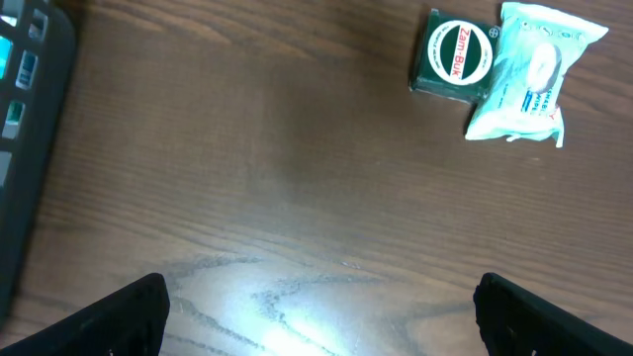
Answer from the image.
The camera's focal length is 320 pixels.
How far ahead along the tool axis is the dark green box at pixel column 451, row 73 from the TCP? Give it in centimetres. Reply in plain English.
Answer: The gripper's remaining advance to be level with the dark green box at pixel column 451, row 73 is 20.6 centimeters.
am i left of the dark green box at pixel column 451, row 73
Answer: Yes.
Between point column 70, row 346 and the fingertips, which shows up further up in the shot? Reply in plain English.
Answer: In the shot, the fingertips appear further up.
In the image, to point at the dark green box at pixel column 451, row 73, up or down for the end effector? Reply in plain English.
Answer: Aiming the end effector at the dark green box at pixel column 451, row 73 requires, in the camera image, a move up.
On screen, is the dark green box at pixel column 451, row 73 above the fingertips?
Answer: Yes.
